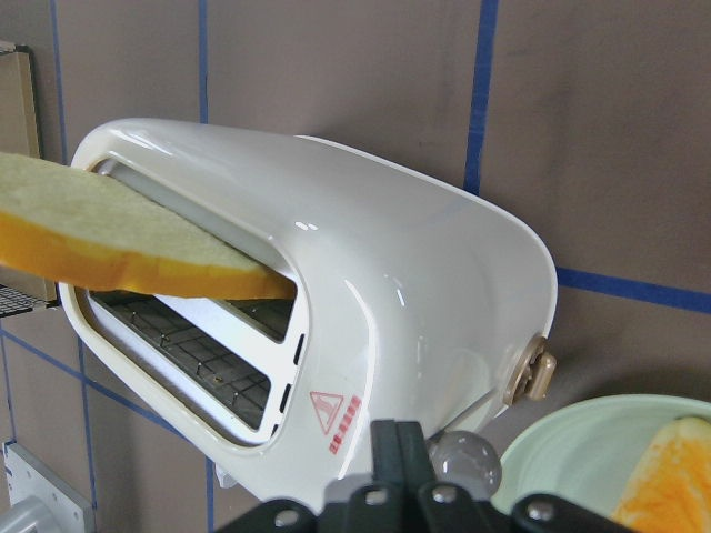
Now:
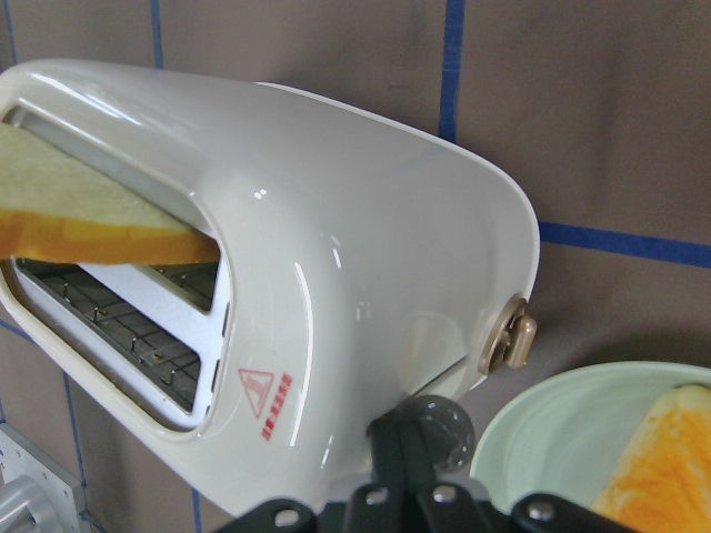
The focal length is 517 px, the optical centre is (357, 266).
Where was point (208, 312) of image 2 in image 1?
[280, 342]
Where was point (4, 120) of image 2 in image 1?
[93, 169]
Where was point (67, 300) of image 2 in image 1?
[134, 327]
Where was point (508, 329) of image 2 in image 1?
[530, 364]
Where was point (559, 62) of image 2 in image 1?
[573, 130]
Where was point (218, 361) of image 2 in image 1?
[288, 385]
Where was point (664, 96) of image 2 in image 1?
[665, 163]
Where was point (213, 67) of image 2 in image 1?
[255, 116]
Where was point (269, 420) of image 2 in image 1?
[337, 436]
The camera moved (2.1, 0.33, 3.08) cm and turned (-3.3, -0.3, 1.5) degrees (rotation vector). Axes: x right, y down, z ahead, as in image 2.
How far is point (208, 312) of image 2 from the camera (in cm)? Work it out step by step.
Same point in image 1: (280, 342)
Lens distortion: small
Without the rotation = (280, 342) rotated by (3.3, 0.3, -1.5) degrees = (285, 314)
Disparity in x = 285 − 208 = 77 px
Pixels from centre = 285 − 357 = -72 px
Depth = (focal length × move right − pixels from centre × move ahead) ÷ disparity = (517 × 2.1 − (-72) × 3.08) ÷ 77 = (1085.7 − (-221.76)) ÷ 77 = 1307.46 ÷ 77 = 17.0 cm
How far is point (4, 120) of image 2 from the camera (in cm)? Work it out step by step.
Same point in image 1: (93, 169)
Lens distortion: small
Without the rotation = (93, 169) rotated by (3.3, 0.3, -1.5) degrees = (90, 145)
Disparity in x = 90 − 4 = 86 px
Pixels from centre = 90 − 357 = -267 px
Depth = (focal length × move right − pixels from centre × move ahead) ÷ disparity = (517 × 2.1 − (-267) × 3.08) ÷ 86 = (1085.7 − (-822.36)) ÷ 86 = 1908.06 ÷ 86 = 22.2 cm
